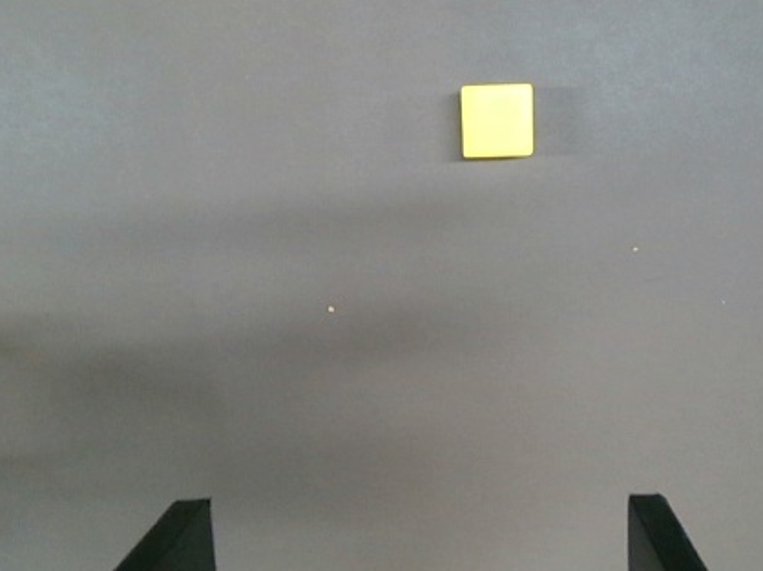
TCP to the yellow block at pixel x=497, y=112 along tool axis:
34.2 centimeters
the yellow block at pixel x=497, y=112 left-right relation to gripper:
right
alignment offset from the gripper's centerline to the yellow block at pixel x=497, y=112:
right 3.4 centimeters, then up 11.8 centimeters
